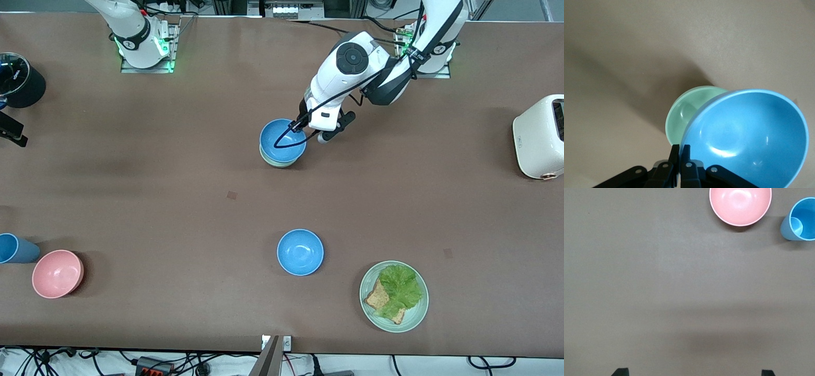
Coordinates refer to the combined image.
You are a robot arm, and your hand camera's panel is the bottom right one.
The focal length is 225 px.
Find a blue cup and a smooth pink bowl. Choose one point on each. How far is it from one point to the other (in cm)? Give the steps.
Blue cup: at (809, 219), depth ≈ 49.6 cm
Smooth pink bowl: at (739, 193), depth ≈ 51.8 cm
Difference in the image plane ≈ 16.6 cm
Depth difference = 51.8 - 49.6 = 2.2 cm
Distance = sqrt(difference in the image plane^2 + depth difference^2) = sqrt(16.6^2 + 2.2^2) = 16.7 cm
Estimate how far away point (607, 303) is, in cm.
56.2
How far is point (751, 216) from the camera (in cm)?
51.1
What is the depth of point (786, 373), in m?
0.577
